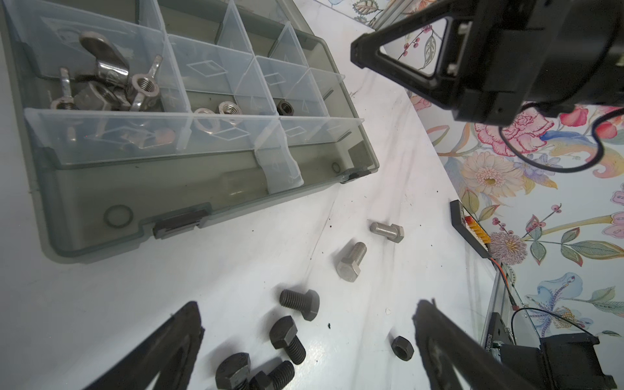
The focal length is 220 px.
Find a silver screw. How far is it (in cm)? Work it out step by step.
Pixel: (393, 232)
Edge pixels: (371, 223), (403, 236)
Span in pixels = √((403 - 371)² + (236 - 223)²) = 35 px
Real span ≈ 5.2 cm
Distance from the camera = focal length · real span / span in pixels = 220 · 5.2 / 35 = 32.7 cm
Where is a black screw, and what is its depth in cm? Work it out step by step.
Pixel: (304, 302)
Edge pixels: (284, 289), (318, 310)
Span in pixels = √((318 - 284)² + (310 - 289)²) = 40 px
Real span ≈ 3.5 cm
Distance from the camera = focal length · real span / span in pixels = 220 · 3.5 / 40 = 19.2 cm
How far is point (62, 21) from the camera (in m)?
0.129
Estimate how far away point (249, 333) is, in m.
0.178
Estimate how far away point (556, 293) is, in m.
0.550
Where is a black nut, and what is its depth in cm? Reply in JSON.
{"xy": [401, 345], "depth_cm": 25.7}
